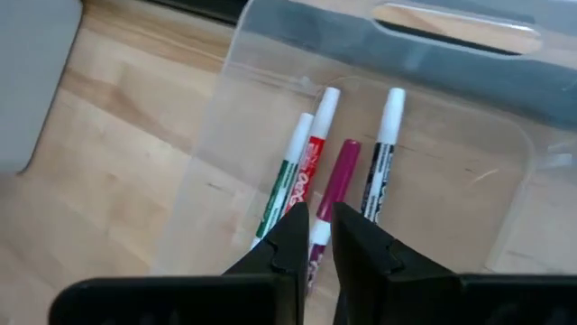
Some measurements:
[request] Rotate the picture so its right edge becomes the top. Is the black-and-white marker seen at (384, 147) now above or below the green-and-white marker seen at (281, 188)?
[reply] Above
[request] Which direction word would mislead someone about where the green-and-white marker seen at (281, 188) is relative to the black-and-white marker seen at (384, 147), right or left?
[reply] Right
